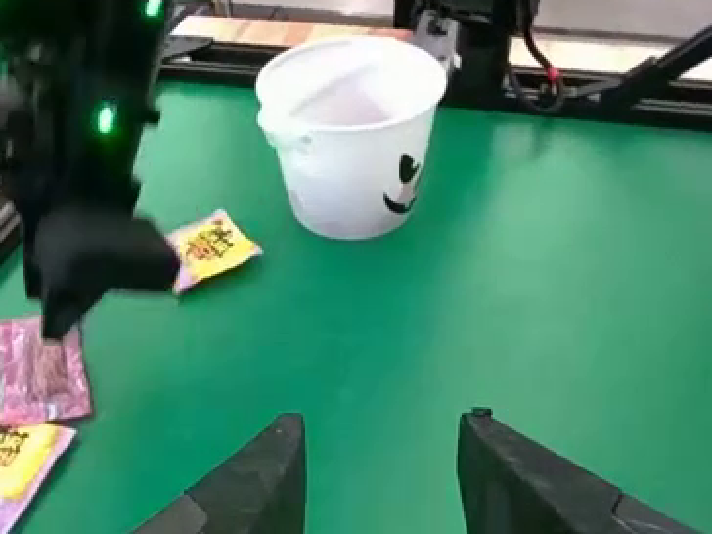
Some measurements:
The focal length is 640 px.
estimated width of the white bucket:
12.1 centimetres
physical length of the white bucket:
17.1 centimetres
estimated depth of the white bucket:
55.4 centimetres
